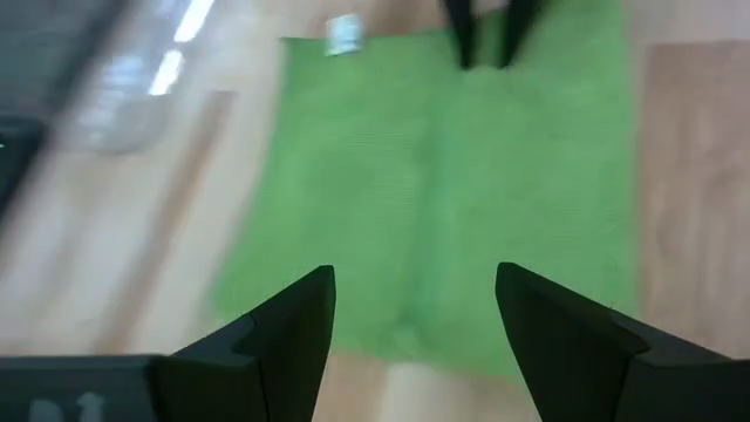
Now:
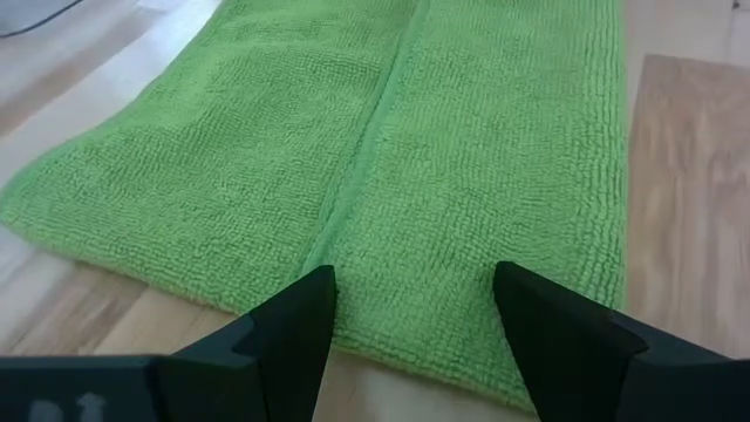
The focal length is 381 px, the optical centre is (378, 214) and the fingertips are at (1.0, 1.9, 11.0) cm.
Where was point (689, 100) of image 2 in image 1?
[691, 91]
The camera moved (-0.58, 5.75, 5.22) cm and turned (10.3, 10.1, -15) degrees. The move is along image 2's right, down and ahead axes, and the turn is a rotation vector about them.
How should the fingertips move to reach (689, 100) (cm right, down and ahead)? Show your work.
Same point in image 1: (691, 91)
Lens distortion: small
Corrected for the turn = (691, 91) rotated by (-10.3, -10.1, 15) degrees = (597, 237)
Shift in y = 237 - 100 = 137 px
Pixels from centre = 237 - 214 = 23 px
Depth = (focal length × move down - pixels from centre × move ahead) / shift = (381 × 5.75 - 23 × 5.22) / 137 = (2190.75 - 120.06) / 137 = 2070.69 / 137 = 15.1 cm
Right of the camera ≈ 12.5 cm
Down from the camera ≈ -4.6 cm
Offset = (right, down, depth) - fingertips = (12.5, -4.6, 15.1) - (1.0, 1.9, 11.0) = (11.5, -6.5, 4.1) cm
Between the fingers? no
